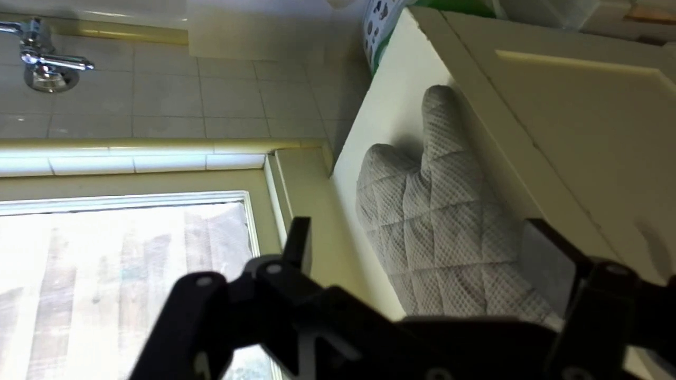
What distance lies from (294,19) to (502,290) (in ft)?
2.28

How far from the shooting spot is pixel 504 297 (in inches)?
9.75

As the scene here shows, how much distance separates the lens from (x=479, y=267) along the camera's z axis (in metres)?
0.27

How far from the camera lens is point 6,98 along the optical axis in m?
0.57

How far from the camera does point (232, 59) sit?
0.78m

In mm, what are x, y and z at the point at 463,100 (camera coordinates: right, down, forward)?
(112, -84, 357)

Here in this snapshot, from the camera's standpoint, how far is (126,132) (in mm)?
600

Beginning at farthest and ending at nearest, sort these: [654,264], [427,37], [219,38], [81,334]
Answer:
[219,38]
[81,334]
[427,37]
[654,264]

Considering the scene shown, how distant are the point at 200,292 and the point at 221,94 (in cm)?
66.6

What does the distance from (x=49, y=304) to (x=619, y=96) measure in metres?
0.78

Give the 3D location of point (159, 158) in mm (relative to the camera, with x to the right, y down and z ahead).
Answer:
(-290, -53, 620)

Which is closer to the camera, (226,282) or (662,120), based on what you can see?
(226,282)

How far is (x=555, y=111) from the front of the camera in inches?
15.60

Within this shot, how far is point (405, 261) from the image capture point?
362 mm

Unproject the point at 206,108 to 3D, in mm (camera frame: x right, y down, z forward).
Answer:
(-236, -144, 678)

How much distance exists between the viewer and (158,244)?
608 millimetres

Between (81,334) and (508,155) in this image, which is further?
(81,334)

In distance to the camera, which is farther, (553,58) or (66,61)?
(66,61)

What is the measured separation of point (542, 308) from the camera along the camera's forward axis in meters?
0.23

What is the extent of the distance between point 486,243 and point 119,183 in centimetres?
57.0

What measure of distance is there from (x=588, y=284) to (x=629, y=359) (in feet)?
0.65

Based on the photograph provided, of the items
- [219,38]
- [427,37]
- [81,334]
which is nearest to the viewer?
[427,37]

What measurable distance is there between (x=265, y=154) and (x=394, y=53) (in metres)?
0.32
